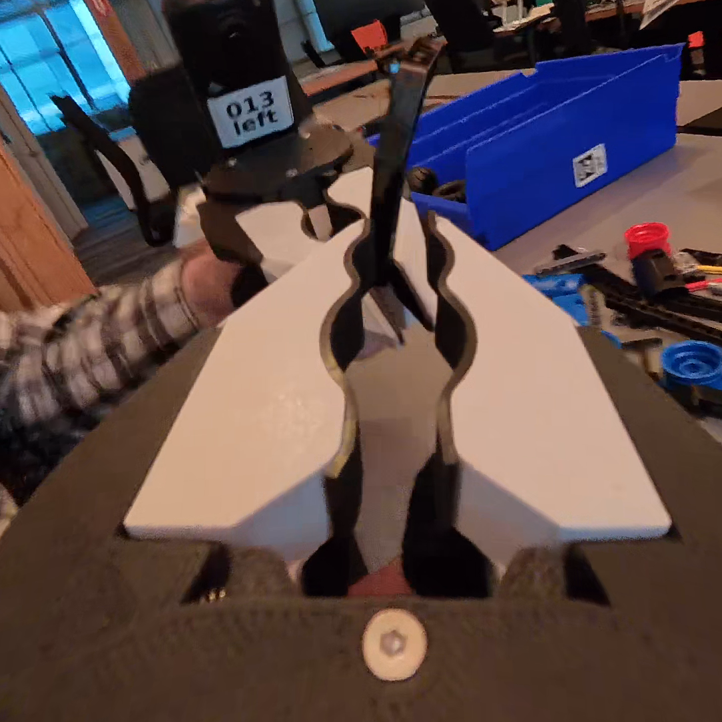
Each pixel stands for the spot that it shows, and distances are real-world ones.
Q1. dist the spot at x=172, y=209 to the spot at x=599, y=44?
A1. About 2061 millimeters.

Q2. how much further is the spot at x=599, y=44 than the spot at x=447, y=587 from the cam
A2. About 1975 millimeters.

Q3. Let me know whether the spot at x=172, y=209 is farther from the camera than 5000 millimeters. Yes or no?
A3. No.

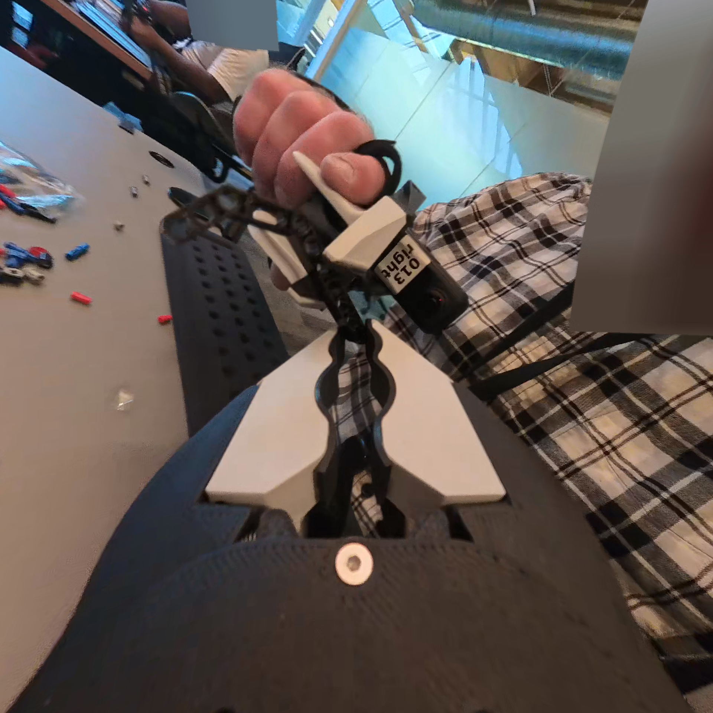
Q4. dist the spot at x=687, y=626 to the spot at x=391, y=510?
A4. About 170 millimeters.

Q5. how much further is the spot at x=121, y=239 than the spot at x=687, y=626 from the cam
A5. About 121 millimeters.

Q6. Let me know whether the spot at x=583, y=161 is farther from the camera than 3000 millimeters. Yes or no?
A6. No.

